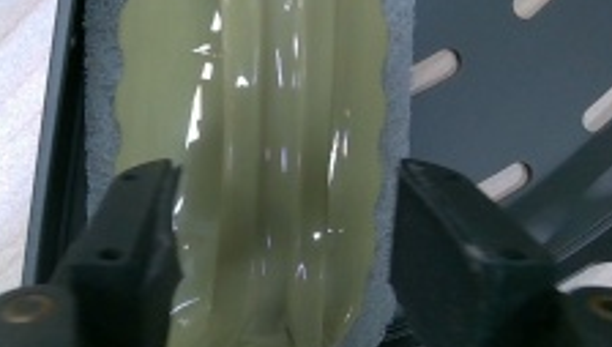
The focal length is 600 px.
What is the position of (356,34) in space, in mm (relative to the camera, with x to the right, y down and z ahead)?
(9, -26, 114)

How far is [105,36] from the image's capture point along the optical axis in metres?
0.114

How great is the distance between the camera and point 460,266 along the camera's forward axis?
8.0 centimetres

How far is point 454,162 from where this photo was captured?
18.1cm

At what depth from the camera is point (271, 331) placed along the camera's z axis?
11.4cm

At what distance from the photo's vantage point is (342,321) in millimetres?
119

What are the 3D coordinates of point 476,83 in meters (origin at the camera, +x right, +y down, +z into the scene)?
(0.049, -0.026, 0.179)

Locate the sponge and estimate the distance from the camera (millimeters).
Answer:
[258,116], 100 millimeters

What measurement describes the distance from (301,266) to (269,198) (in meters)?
0.015

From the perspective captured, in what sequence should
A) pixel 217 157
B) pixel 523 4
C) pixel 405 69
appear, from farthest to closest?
pixel 523 4 > pixel 405 69 > pixel 217 157

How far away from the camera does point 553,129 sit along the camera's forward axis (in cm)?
18.6

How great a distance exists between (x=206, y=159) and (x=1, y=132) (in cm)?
8.0

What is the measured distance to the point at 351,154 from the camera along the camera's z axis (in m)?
0.114

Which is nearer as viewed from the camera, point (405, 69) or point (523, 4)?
point (405, 69)

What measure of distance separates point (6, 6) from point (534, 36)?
0.148 m

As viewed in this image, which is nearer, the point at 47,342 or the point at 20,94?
the point at 47,342

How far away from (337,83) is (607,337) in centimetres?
6.1

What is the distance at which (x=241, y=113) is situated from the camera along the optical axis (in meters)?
0.099
